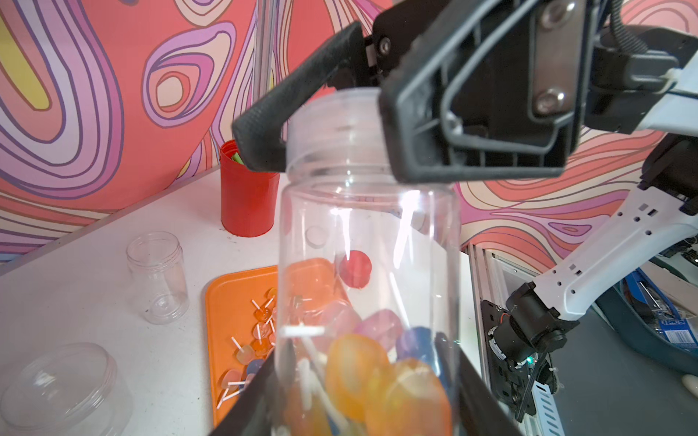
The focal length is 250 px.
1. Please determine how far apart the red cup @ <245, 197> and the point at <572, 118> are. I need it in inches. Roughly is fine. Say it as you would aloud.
Eighteen inches.
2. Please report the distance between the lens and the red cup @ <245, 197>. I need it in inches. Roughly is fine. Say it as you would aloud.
Eighteen inches.
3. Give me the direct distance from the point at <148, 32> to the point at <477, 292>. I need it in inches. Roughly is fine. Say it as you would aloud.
Thirty-two inches.
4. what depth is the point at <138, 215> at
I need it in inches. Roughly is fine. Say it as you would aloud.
Nineteen inches.
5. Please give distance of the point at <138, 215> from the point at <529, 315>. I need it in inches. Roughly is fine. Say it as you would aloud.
Twenty-eight inches.
